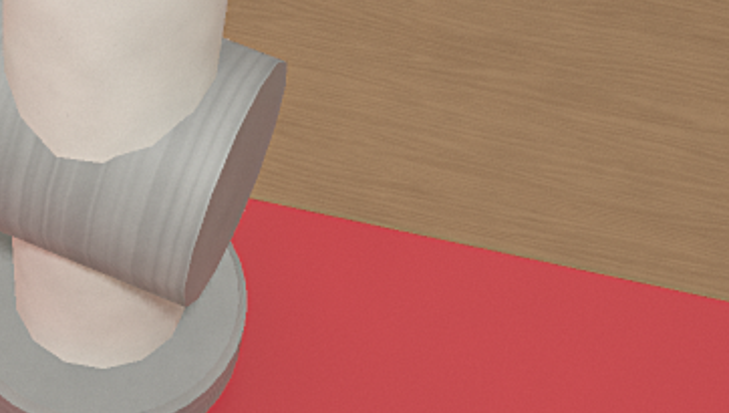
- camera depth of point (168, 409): 0.694 m.
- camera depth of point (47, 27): 0.515 m.
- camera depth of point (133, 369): 0.699 m.
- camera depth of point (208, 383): 0.704 m.
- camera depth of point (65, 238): 0.584 m.
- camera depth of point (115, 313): 0.657 m.
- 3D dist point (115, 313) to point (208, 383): 0.066 m.
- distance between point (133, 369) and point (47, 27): 0.222 m.
